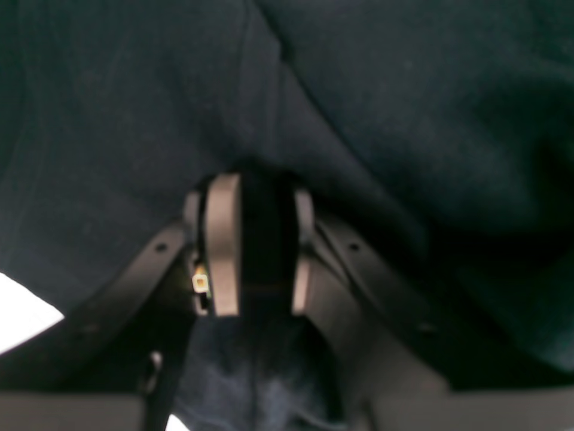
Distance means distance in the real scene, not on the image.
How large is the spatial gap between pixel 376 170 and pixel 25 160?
0.147 metres

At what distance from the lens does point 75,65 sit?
4.86 inches

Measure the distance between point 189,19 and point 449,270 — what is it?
117 mm

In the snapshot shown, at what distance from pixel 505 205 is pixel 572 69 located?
3.6 cm

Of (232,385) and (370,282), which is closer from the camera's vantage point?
(370,282)

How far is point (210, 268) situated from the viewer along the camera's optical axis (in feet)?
0.294

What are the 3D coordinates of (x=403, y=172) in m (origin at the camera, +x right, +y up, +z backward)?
(0.034, 0.013, -0.100)

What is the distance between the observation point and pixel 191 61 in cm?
11.1

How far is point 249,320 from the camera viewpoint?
11.8 cm

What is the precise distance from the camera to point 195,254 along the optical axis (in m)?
0.088

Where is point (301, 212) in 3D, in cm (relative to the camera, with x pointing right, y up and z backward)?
(0.4, 0.1, -9.4)

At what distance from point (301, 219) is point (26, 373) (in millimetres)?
68

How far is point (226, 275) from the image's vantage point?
3.59 inches

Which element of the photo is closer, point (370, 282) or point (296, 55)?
point (370, 282)

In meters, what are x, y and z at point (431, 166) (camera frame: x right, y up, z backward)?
(0.040, 0.014, -0.096)

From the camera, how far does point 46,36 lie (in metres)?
0.125

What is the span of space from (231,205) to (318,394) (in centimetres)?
7.1

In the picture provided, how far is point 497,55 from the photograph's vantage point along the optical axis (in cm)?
9.0

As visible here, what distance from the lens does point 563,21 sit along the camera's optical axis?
0.091 meters

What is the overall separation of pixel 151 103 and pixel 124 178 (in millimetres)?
31

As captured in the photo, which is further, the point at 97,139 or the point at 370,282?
the point at 97,139
